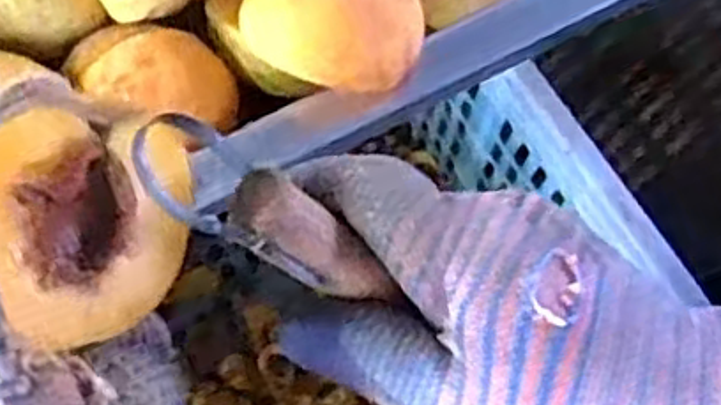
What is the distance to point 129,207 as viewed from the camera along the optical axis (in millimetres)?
270

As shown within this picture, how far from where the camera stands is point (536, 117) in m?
0.592

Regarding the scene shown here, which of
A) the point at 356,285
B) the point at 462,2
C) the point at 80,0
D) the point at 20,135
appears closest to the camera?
the point at 20,135

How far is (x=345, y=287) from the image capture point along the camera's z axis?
276 mm

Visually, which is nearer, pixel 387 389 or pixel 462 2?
pixel 387 389

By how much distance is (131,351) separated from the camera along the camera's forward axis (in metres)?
0.285

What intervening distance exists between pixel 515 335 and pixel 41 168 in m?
0.123

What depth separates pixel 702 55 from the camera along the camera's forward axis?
914mm

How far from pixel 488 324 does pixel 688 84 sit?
0.723 metres

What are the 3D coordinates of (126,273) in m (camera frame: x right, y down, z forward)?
(-0.062, 0.019, 0.273)

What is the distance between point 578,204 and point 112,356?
1.230 ft

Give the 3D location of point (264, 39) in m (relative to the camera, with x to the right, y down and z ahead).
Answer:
(-0.035, -0.059, 0.375)

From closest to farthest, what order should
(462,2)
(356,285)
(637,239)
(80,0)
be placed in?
(356,285) → (80,0) → (462,2) → (637,239)

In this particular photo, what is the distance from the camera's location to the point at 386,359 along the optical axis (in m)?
0.268

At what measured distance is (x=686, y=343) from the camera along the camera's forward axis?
270 mm

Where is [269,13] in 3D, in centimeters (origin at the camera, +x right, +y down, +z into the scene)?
(-3.3, -6.8, 37.3)

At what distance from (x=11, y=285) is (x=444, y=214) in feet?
0.363

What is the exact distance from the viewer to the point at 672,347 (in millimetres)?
267

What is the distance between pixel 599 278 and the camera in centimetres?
27.0

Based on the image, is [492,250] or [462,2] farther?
[462,2]

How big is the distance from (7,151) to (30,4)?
5.77 inches

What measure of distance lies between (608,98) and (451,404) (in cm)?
69.9

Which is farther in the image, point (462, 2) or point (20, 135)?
point (462, 2)
